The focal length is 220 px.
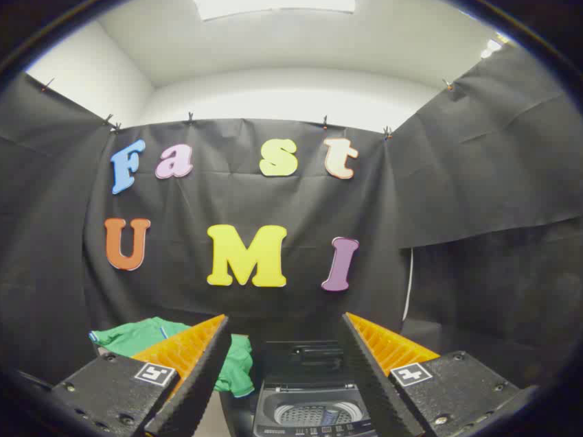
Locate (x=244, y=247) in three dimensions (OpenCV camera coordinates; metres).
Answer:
(-0.201, 0.142, 0.917)

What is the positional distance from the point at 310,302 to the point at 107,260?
107.5cm

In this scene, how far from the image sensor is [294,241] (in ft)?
3.12

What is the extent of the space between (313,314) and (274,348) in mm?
419

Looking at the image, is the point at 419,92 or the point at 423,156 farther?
the point at 419,92

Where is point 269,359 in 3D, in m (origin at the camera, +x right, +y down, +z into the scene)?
(-0.063, 0.469, 0.514)

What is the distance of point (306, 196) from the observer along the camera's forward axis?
1.00 metres

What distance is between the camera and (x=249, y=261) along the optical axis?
0.91m

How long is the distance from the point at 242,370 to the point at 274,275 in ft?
1.79

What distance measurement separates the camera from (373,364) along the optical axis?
0.07 m

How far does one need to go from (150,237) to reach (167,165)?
0.42 m

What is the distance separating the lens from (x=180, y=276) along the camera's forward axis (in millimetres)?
876

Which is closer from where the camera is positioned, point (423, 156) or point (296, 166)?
point (423, 156)

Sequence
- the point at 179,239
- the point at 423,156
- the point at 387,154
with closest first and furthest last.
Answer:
the point at 423,156 < the point at 179,239 < the point at 387,154

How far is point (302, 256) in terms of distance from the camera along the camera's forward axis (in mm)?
940

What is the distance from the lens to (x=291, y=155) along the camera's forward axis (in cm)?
105.1

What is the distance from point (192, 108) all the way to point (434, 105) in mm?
1641

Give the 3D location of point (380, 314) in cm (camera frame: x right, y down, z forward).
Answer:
(42.1, 50.7, 87.9)

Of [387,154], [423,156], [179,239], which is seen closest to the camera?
[423,156]

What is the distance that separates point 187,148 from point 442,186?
3.843ft

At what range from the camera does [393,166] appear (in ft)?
3.31

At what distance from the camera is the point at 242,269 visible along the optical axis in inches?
35.32
